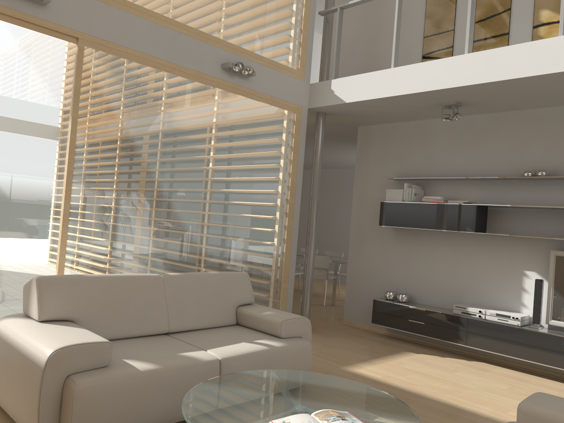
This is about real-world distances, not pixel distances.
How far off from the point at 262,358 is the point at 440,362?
2.49 metres

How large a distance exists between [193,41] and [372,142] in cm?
285

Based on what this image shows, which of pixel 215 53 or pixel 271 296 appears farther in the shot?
pixel 271 296

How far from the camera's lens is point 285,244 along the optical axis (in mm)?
5721

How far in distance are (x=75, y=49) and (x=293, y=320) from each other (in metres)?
2.77

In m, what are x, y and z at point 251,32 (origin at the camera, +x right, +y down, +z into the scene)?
(-0.33, -1.91, 5.22)

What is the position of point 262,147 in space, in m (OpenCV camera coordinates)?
(-0.22, -0.71, 5.40)

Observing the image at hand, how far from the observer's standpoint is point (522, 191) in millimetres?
5150

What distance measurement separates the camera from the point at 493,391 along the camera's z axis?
13.8 feet

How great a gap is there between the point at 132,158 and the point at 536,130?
4069mm

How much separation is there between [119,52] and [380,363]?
3.75 m

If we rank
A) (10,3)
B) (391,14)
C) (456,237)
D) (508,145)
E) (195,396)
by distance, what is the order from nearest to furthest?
1. (195,396)
2. (10,3)
3. (508,145)
4. (456,237)
5. (391,14)

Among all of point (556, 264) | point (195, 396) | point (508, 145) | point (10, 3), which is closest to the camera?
point (195, 396)

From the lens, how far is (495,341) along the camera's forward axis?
4.95 metres

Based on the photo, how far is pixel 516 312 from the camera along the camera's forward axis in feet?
16.8

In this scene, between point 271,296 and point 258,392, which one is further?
point 271,296

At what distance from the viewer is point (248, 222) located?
5.30m

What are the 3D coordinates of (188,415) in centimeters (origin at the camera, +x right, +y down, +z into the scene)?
(-44, 95, 228)

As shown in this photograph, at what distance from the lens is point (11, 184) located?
12.0ft

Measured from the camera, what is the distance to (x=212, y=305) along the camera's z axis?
385cm

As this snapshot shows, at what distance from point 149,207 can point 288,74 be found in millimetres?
2336

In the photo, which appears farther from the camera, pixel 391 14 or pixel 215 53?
pixel 391 14

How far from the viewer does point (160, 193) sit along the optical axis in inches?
178
